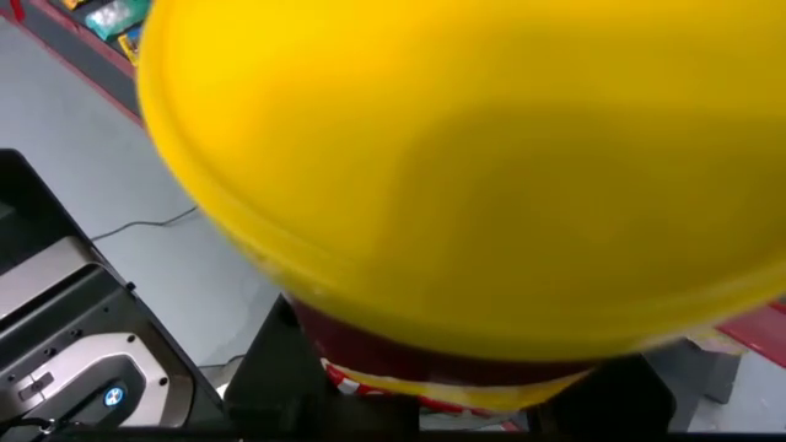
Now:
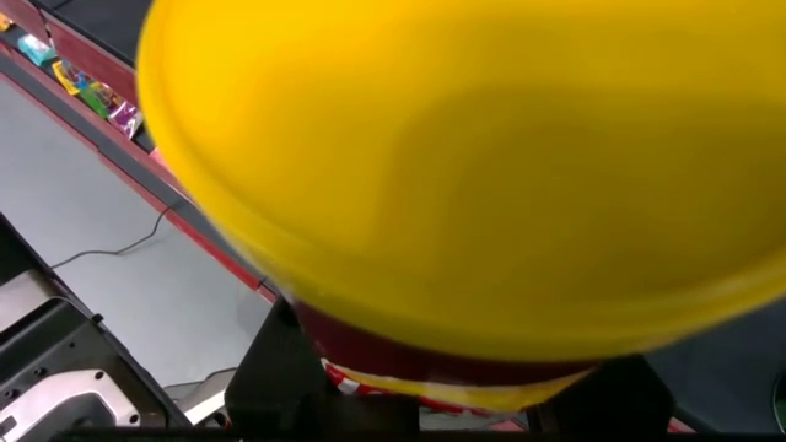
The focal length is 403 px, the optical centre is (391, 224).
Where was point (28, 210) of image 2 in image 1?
[80, 182]
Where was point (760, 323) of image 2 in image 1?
out of view
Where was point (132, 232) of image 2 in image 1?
[175, 205]
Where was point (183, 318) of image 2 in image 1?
[223, 288]
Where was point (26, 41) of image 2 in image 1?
[93, 17]
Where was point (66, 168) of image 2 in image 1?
[116, 144]
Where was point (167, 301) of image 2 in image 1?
[208, 271]
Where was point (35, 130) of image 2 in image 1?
[87, 109]
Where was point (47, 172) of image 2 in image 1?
[98, 147]
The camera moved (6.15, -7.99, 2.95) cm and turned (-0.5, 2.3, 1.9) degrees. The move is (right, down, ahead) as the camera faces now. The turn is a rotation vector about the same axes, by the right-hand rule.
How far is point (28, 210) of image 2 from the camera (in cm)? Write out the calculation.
Same point in image 1: (80, 182)
Lens distortion: small
Without the rotation = (80, 182) rotated by (0.5, -2.3, -1.9) degrees = (52, 188)
Disparity in x = 52 − 28 = 24 px
Pixels from centre = 52 − 391 = -339 px
Depth = (focal length × move right − pixels from centre × move ahead) / disparity = (403 × 6.15 − (-339) × 2.95) / 24 = (2478.45 − (-1000.05)) / 24 = 3478.5 / 24 = 144.9 cm
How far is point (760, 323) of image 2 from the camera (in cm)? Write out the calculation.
Same point in image 1: out of view, so can't triangulate
Depth by eye ≈ 25.8 cm
